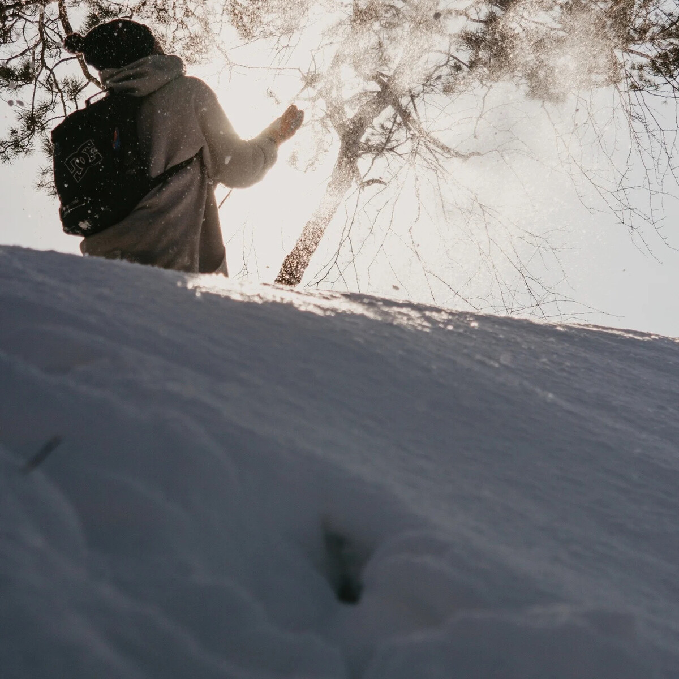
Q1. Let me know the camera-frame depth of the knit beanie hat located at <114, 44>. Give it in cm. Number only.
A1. 242.0

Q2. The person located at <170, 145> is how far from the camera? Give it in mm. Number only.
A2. 2405

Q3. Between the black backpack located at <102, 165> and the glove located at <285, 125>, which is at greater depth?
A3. glove

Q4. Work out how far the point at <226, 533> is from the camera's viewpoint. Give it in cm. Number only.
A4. 121.8

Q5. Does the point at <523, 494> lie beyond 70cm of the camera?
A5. yes

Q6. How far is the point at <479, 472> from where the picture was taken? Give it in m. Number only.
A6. 1.397

